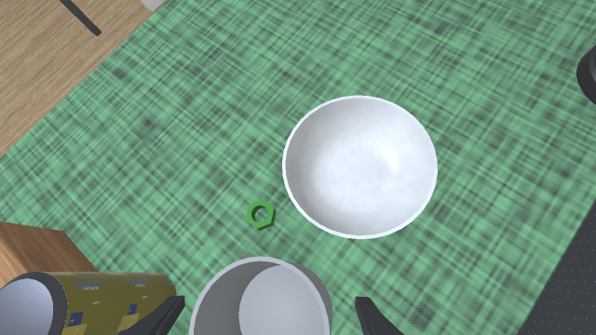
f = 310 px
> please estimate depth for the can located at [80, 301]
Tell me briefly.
Roughly 185 mm from the viewpoint.
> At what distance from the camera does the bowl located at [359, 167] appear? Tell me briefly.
Depth: 310 mm.
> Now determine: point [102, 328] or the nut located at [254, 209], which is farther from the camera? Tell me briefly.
Looks like the nut located at [254, 209].
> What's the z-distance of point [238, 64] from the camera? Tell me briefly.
377 mm, roughly.
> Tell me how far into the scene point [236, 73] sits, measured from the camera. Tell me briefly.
Looks like 373 mm.
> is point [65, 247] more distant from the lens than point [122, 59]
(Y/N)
N
